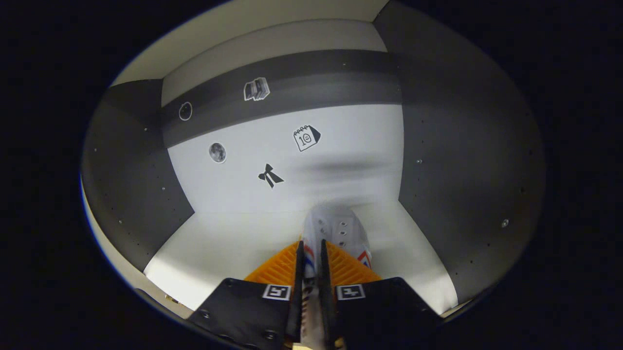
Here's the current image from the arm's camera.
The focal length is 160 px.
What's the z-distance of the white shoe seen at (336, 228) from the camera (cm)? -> 18.6
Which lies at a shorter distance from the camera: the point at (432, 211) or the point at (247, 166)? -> point at (432, 211)
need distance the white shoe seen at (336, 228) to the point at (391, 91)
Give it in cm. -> 24.7
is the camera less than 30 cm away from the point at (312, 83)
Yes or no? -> Yes
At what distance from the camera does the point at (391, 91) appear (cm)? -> 18.6
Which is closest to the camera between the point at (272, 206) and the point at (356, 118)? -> point at (356, 118)
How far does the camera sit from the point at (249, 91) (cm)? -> 19.4
